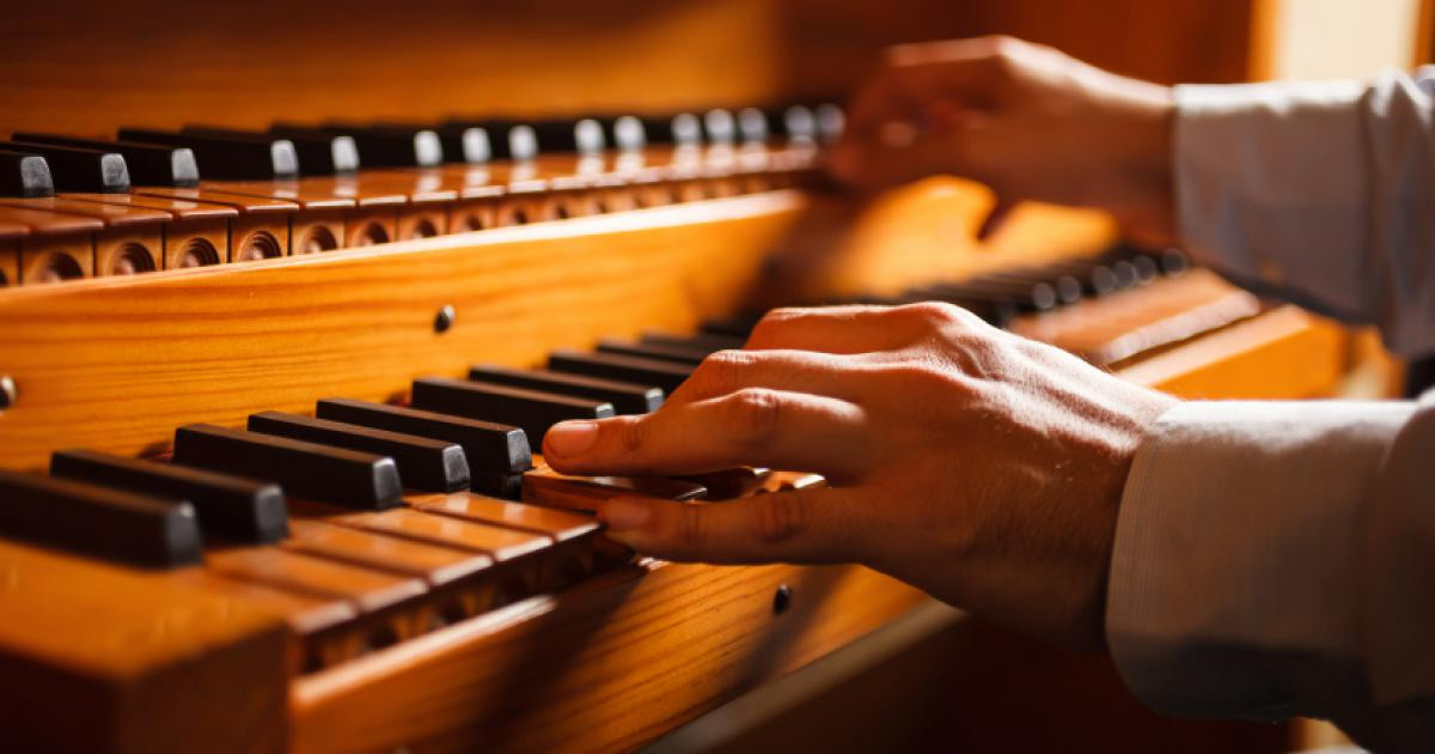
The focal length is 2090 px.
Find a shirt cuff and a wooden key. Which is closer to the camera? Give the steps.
Shirt cuff: at (1244, 554), depth ~ 61.6 cm
Wooden key: at (188, 484), depth ~ 54.0 cm
Compare the depths: 54.0 < 61.6
Closer to the camera: wooden key
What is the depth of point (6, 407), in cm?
57.1
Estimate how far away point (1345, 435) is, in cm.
63.0
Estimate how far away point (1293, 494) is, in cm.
62.0
